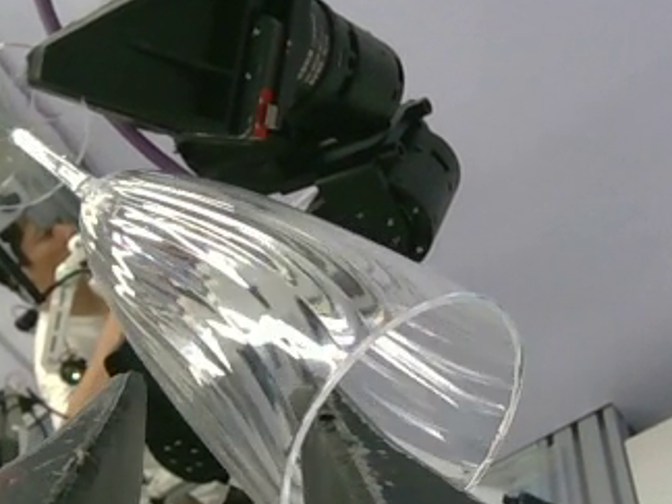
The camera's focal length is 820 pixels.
Query: Which is nearer to us in this shot, point (287, 86) or point (606, 498)?
A. point (287, 86)
B. point (606, 498)
Result: A.
Query: How far does the camera sit from point (420, 57)?
A. 50.2 in
B. 29.8 in
Result: B.
Query: What distance separates point (498, 44) from the camera?
A. 52.2 in
B. 29.2 in
Result: B.
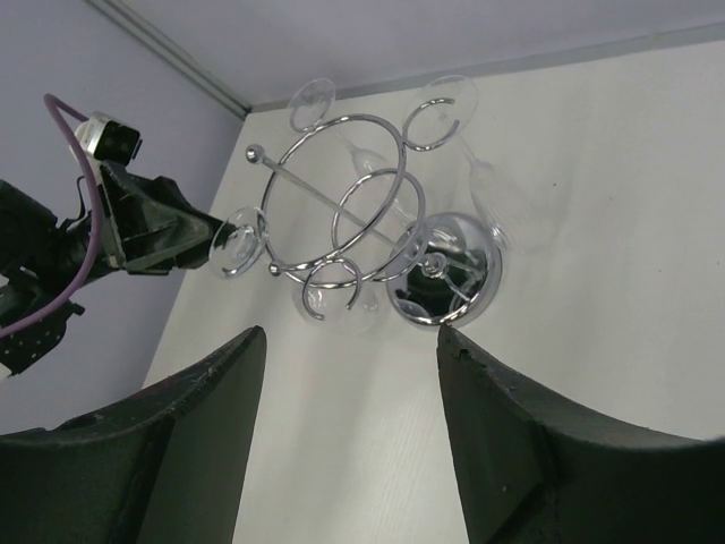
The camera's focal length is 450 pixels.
Query: Which is nearer to us in this shot, point (700, 326) or point (699, 109)?
A. point (700, 326)
B. point (699, 109)
Result: A.
Query: How far does the camera sit from point (181, 527)?
A. 4.9 in
B. 7.7 in
C. 3.1 in
D. 1.9 in
Result: C.
Query: What distance separates point (512, 483) from the camera?
A. 5.8 in
B. 3.1 in
Result: B.
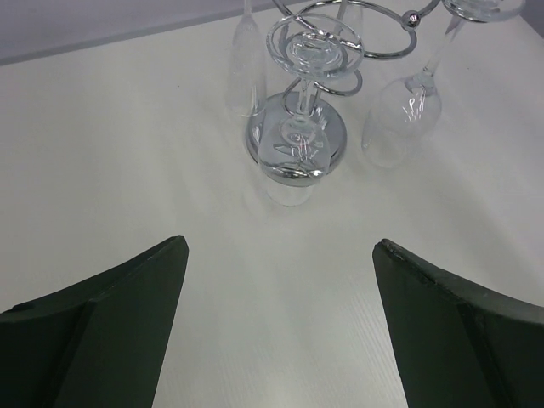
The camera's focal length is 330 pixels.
Query: Which is nearer to us in this shot, point (402, 286) or point (300, 391)?
A. point (300, 391)
B. point (402, 286)
Result: B.
Query: How far does the camera sit from point (514, 236)?
A. 4.3 in
B. 17.8 in
C. 8.8 in
Result: B.
Query: What distance separates point (143, 174) from the camera?
A. 8.5 in
B. 17.6 in
C. 25.3 in
D. 12.3 in
Result: B.
